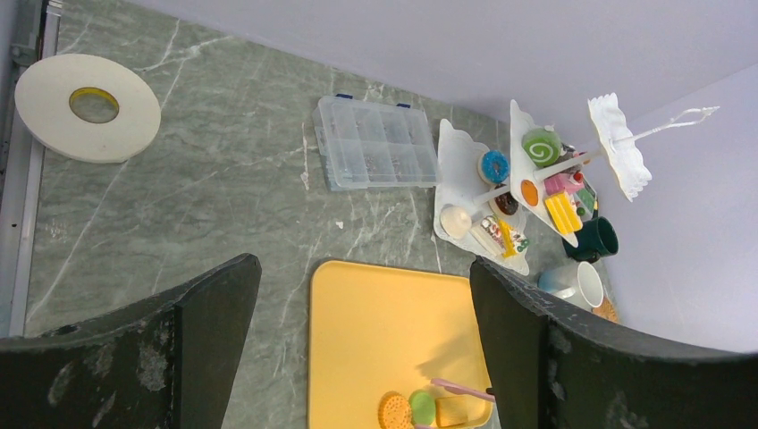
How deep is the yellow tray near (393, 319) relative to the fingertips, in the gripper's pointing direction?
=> about 15.0 cm
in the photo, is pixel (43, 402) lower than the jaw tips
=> yes
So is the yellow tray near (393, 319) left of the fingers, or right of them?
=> right
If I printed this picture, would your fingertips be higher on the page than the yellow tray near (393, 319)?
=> yes
